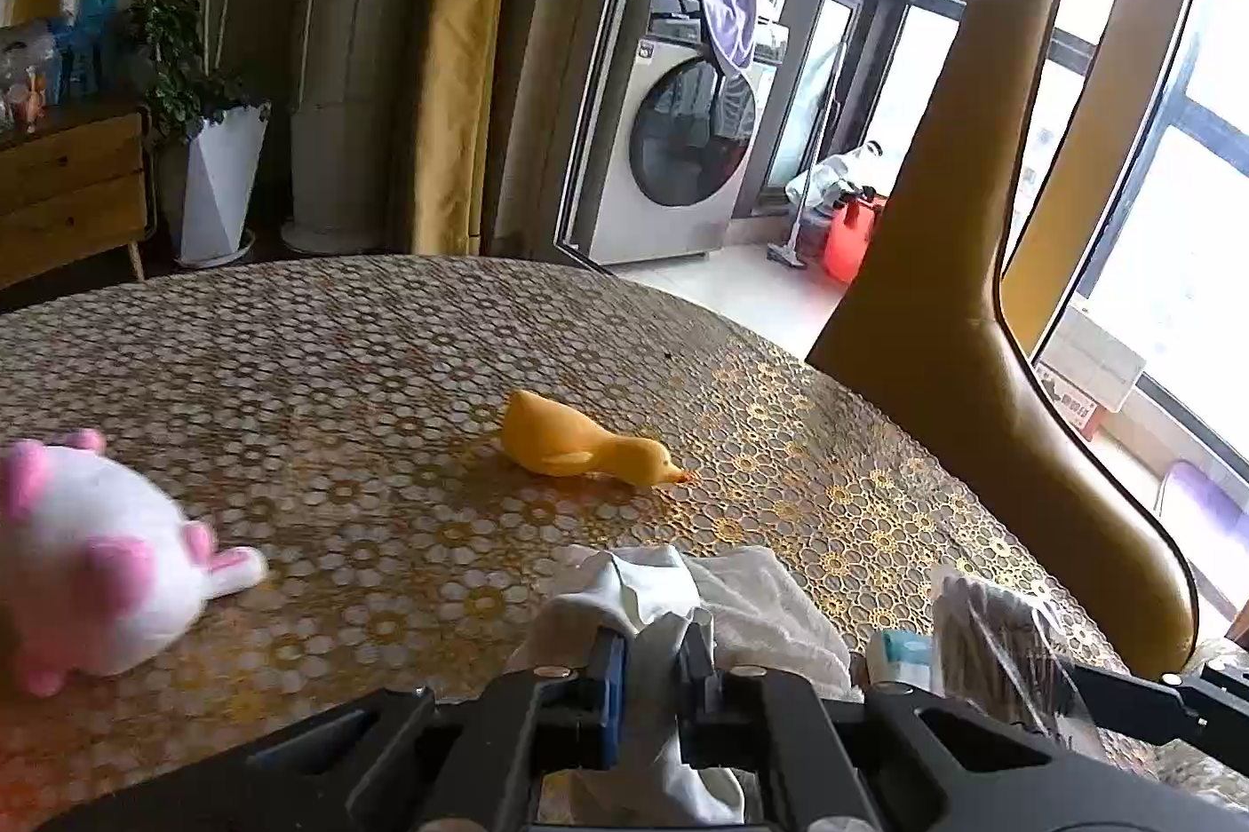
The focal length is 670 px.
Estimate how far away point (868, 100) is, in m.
2.25
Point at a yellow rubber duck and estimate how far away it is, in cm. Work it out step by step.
Pixel: (579, 440)
Edge pixels: (502, 421), (664, 484)
Size in pixels = sqrt((664 - 502)^2 + (484 - 421)^2) = 174 px
True size: about 9.7 cm
Distance = focal length * true size / size in pixels = 670 * 9.7 / 174 = 37.4 cm
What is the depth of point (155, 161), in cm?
106.9
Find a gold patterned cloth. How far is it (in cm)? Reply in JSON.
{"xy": [344, 387], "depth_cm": 39.3}
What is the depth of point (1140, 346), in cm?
182.3
